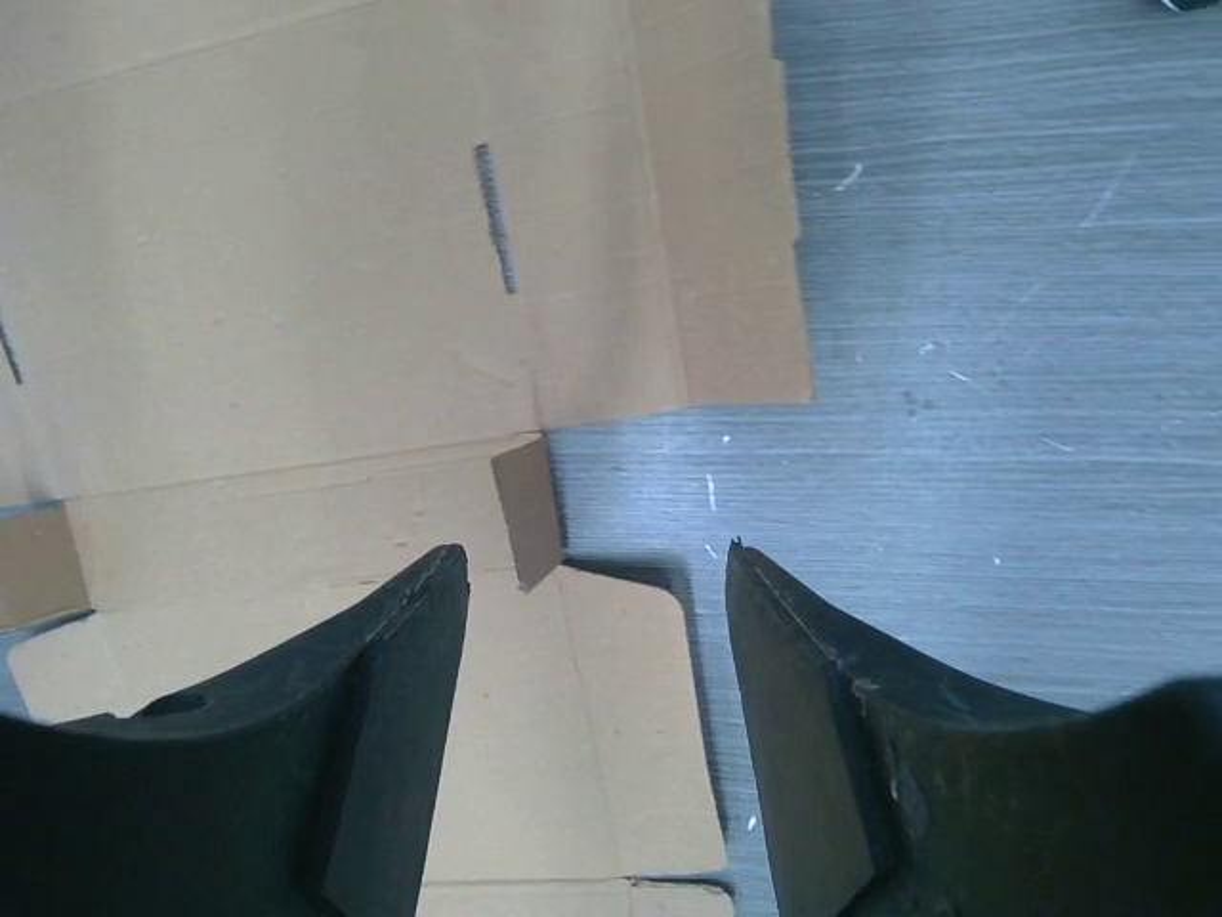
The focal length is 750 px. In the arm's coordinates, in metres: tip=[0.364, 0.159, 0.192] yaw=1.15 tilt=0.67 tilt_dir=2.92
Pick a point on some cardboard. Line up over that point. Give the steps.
Cardboard: pixel (333, 247)
Spot straight below the gripper: (661, 418)
Offset right in the picture ≈ -0.142 m
Offset up in the picture ≈ 0.072 m
Picture right, in the arm's axes = (cos(yaw), sin(yaw)) = (cos(1.15), sin(1.15)) = (0.408, 0.913)
Picture up, in the arm's axes = (-sin(yaw), cos(yaw)) = (-0.913, 0.408)
Move = offset right · picture right + offset up · picture up = -0.142 · (0.408, 0.913) + 0.072 · (-0.913, 0.408) = (-0.124, -0.100) m
Goal = tip + move = (0.364, 0.159) + (-0.124, -0.100) = (0.240, 0.059) m
Distance to move = √((-0.124)² + (-0.100)²) = 0.159 m
Lined up already (within 0.02 m)? 0.159 ≥ 0.02, so no
